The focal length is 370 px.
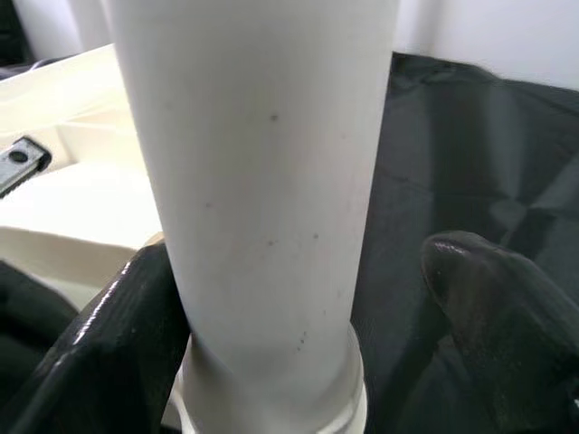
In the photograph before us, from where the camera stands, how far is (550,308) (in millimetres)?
62

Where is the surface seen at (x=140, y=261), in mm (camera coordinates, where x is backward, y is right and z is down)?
(-71, -29, 10)

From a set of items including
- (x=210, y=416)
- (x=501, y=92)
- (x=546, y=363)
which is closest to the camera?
(x=546, y=363)

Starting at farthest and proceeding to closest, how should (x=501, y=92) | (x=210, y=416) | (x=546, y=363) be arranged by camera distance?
(x=501, y=92) > (x=210, y=416) > (x=546, y=363)

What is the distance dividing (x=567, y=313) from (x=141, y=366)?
0.073 metres

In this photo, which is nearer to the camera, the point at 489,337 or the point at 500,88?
the point at 489,337

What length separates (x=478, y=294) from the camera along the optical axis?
0.242 feet

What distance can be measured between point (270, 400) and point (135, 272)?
3.7cm

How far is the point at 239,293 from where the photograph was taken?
0.061 metres

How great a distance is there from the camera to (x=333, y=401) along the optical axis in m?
0.078

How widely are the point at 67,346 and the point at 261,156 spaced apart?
42mm

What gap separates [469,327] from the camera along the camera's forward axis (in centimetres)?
7.6

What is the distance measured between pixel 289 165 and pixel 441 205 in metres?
0.217

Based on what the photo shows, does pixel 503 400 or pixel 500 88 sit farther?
pixel 500 88

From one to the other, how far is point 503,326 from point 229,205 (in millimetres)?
54

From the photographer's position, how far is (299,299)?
0.062 metres

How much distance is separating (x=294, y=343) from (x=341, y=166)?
33mm

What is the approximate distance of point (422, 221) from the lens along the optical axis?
231 millimetres

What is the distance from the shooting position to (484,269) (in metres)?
0.074

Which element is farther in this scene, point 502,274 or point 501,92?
point 501,92

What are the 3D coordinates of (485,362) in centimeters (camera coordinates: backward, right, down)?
(-7.2, 3.9, 3.0)

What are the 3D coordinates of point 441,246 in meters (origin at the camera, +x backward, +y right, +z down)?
(-0.089, 0.037, 0.008)

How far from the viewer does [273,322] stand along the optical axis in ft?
0.207
